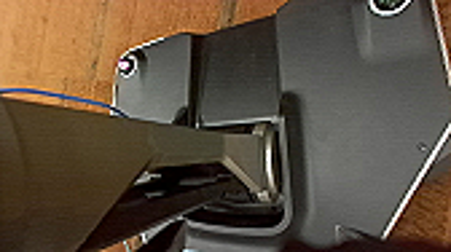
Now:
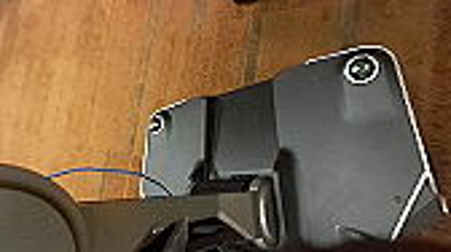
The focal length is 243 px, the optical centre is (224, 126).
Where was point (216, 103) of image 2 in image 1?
[202, 42]
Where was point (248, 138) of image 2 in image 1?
[242, 82]
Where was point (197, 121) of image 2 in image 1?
[179, 62]
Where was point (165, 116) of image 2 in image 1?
[138, 56]
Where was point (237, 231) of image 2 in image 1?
[243, 182]
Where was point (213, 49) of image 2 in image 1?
out of view
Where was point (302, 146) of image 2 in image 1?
[310, 88]
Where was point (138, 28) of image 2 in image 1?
out of view
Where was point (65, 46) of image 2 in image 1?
out of view
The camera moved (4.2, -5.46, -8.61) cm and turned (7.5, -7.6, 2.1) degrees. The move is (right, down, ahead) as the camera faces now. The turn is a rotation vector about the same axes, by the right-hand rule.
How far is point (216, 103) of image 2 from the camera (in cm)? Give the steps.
Same point in image 1: (202, 42)
Lens distortion: small
With the camera's turn undone = (202, 42) rotated by (-7.5, 7.6, -2.1) degrees = (232, 77)
Parallax in y = 77 - 103 = -26 px
Pixels from centre = 77 - 126 = -49 px
Depth = (focal length * move down - pixels from centre * move ahead) / parallax = (243 * (-5.46) - (-49) * (-8.61)) / (-26) = (-1326.78 - 421.89) / (-26) = -1748.67 / (-26) = 67.3 cm
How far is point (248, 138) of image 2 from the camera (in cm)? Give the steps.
Same point in image 1: (242, 82)
Lens distortion: small
With the camera's turn undone = (242, 82) rotated by (-7.5, 7.6, -2.1) degrees = (273, 113)
Parallax in x = 273 - 248 = 25 px
Pixels from centre = 273 - 224 = 49 px
Depth = (focal length * move right - pixels from centre * move ahead) / parallax = (243 * 4.2 - 49 * (-8.61)) / 25 = (1020.6 - (-421.89)) / 25 = 1442.49 / 25 = 57.7 cm
